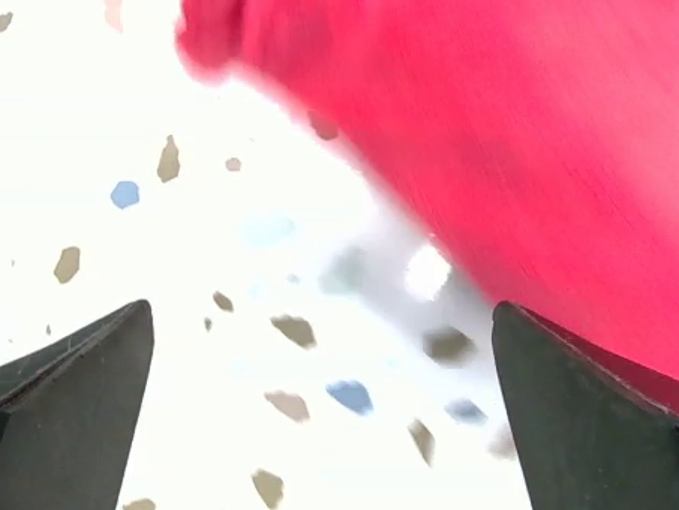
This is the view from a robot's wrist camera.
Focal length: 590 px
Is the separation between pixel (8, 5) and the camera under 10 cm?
no
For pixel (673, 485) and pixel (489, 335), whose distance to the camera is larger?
Pixel (489, 335) is the more distant one.
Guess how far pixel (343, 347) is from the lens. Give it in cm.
Around 21.9 cm.
